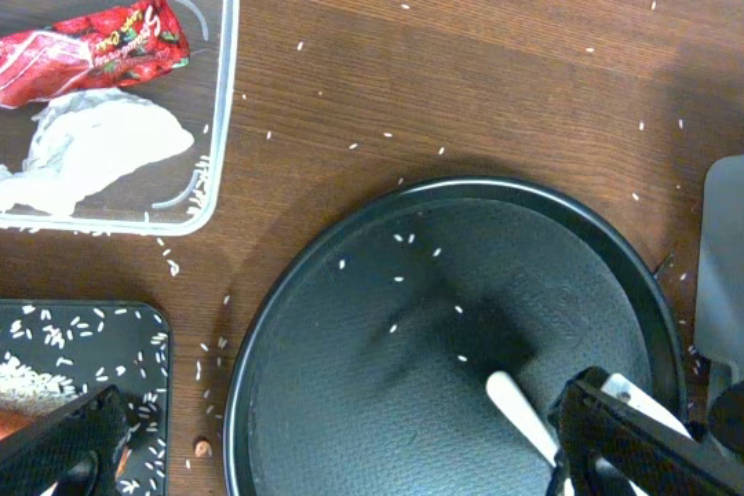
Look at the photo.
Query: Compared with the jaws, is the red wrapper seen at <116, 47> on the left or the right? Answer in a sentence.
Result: In this image, the red wrapper sits on the gripper's left.
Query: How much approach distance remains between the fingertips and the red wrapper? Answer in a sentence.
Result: The axial distance from the jaws to the red wrapper is 24.0cm.
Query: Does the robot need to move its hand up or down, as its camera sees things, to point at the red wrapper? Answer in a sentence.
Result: To point right at the red wrapper, the image-frame shift for the gripper is up.
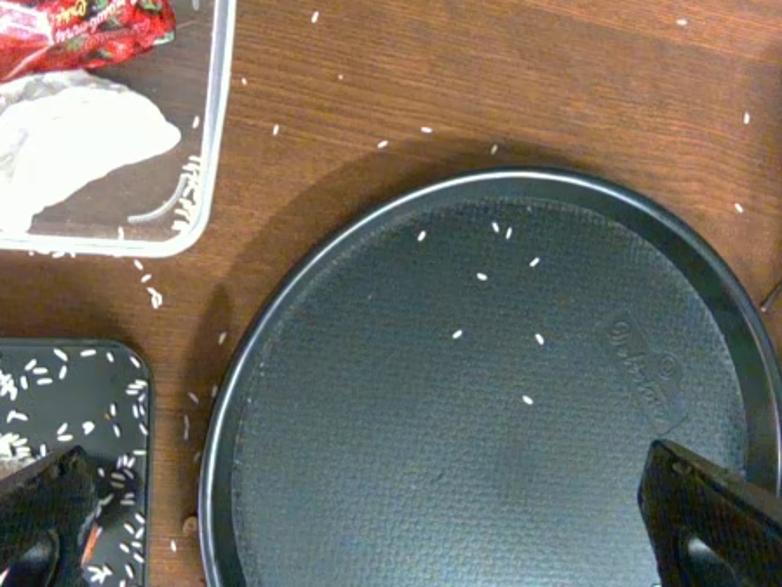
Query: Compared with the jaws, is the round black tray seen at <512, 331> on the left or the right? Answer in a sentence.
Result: In this image, the round black tray seen at <512, 331> sits on the gripper's right.
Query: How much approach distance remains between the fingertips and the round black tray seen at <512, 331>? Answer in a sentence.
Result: The axial distance from the jaws to the round black tray seen at <512, 331> is 22.0cm.
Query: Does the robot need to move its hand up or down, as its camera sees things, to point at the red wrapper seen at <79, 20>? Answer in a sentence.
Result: To point right at the red wrapper, the image-frame shift for the gripper is up.
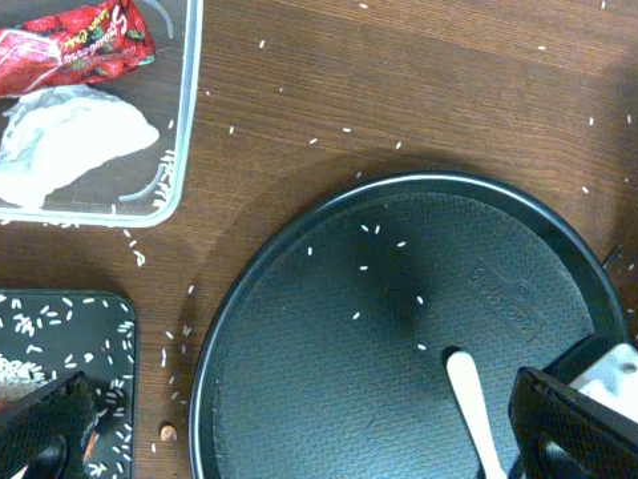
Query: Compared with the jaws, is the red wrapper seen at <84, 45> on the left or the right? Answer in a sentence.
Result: In this image, the red wrapper sits on the gripper's left.
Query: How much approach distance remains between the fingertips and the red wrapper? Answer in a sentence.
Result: The axial distance from the jaws to the red wrapper is 24.0cm.
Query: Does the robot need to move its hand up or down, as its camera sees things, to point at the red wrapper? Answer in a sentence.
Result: To point right at the red wrapper, the image-frame shift for the gripper is up.
